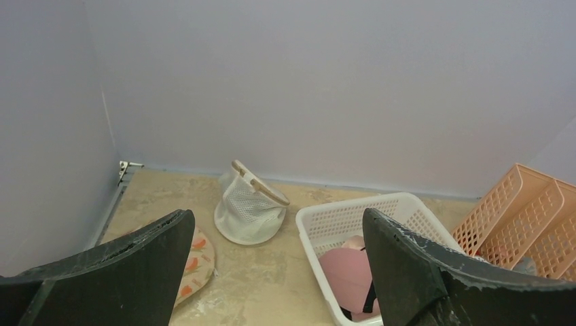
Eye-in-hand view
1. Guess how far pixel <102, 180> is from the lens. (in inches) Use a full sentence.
The distance between the camera and pixel <102, 180> comes out to 27.1 in.
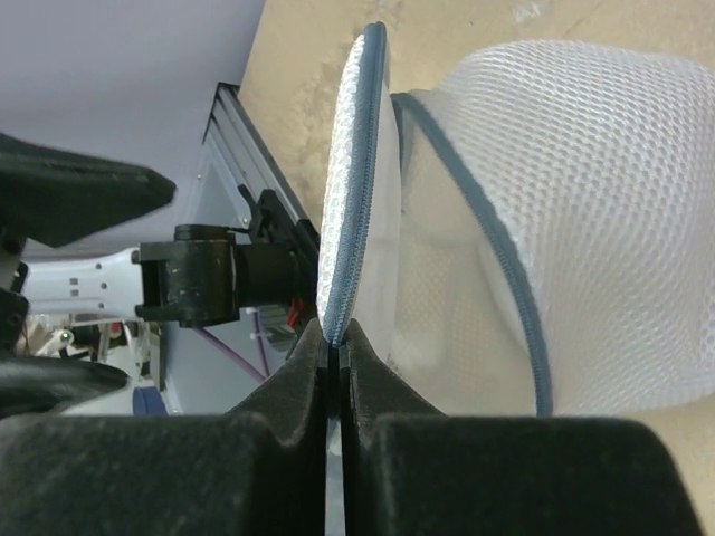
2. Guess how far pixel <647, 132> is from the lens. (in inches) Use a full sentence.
The distance between the camera and pixel <647, 132> comes out to 6.0 in.
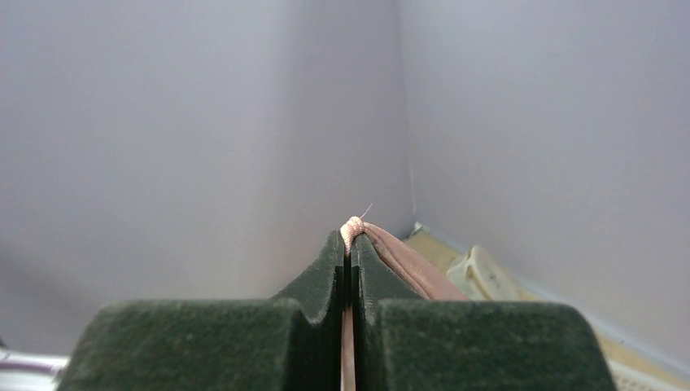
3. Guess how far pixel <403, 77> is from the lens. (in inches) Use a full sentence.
The distance between the camera and pixel <403, 77> comes out to 35.0 in.
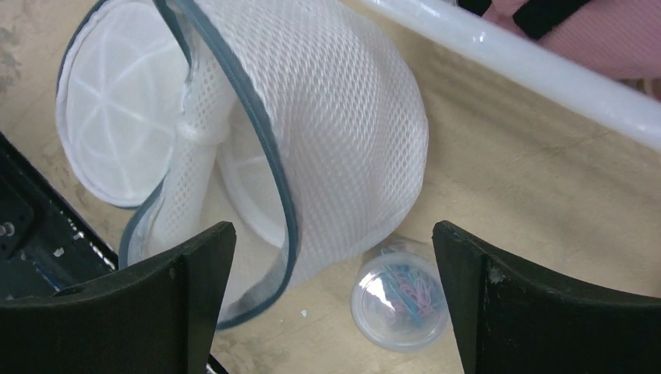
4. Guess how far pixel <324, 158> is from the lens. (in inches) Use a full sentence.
The distance between the camera and pixel <324, 158> comes out to 5.2 in.
